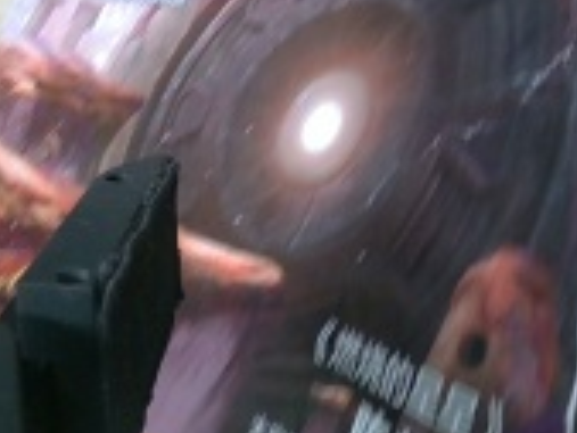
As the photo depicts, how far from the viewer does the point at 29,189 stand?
0.18 m

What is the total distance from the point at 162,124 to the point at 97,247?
82 millimetres

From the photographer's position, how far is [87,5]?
185 mm

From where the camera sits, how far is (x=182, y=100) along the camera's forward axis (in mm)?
156

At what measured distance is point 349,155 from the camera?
0.11 metres

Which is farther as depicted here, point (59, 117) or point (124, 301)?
point (59, 117)

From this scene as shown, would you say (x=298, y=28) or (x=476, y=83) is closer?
(x=476, y=83)

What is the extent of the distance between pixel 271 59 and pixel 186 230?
1.42 inches

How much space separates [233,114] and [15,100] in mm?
75

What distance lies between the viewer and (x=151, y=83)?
0.537 ft

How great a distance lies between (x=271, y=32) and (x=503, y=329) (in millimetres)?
82

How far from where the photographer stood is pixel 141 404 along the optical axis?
0.09m

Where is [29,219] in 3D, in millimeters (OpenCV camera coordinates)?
(-60, 1, 173)

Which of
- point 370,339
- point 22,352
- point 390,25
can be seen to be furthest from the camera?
point 390,25

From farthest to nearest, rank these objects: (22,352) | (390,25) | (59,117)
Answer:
(59,117), (390,25), (22,352)

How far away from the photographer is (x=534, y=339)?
8.0cm

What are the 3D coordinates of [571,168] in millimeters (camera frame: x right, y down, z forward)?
(32, -5, 83)

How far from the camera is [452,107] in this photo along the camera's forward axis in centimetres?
9.7

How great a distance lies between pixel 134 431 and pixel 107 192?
2.9 centimetres

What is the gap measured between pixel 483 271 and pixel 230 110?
0.240 feet

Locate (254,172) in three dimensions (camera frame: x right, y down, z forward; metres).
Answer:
(-0.006, -0.008, 0.128)

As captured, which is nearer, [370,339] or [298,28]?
[370,339]

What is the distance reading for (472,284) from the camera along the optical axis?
0.09m
